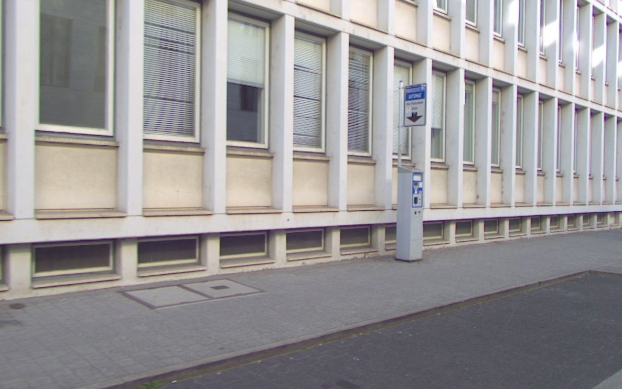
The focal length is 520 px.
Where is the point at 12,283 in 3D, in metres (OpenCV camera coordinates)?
(-3.30, 0.95, 5.51)

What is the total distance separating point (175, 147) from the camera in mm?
7009

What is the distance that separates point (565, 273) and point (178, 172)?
658 centimetres

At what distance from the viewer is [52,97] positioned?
599cm

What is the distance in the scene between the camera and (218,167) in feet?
23.8

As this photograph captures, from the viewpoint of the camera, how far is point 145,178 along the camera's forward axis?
673cm

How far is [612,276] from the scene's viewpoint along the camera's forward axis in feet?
31.5

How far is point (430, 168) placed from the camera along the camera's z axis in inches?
431

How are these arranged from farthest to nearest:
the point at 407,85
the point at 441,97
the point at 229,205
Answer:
the point at 441,97, the point at 407,85, the point at 229,205

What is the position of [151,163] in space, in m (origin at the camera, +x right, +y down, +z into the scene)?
(-2.13, -0.40, 6.79)

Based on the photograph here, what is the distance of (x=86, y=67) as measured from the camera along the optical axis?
629 centimetres

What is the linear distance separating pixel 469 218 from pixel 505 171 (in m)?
1.96

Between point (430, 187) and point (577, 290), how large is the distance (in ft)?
11.7

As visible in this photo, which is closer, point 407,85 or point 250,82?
point 250,82

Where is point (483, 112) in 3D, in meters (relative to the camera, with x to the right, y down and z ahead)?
(4.08, -1.87, 12.81)

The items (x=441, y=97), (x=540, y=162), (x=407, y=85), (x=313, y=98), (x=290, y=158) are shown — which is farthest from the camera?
(x=540, y=162)

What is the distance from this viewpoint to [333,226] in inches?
363

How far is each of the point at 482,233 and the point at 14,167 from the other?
412 inches

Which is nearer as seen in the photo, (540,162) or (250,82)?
(250,82)

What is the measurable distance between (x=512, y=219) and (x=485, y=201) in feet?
5.22

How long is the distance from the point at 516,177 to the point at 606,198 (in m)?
6.56

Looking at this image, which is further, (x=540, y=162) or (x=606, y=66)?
(x=606, y=66)

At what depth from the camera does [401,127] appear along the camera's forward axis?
10866 millimetres
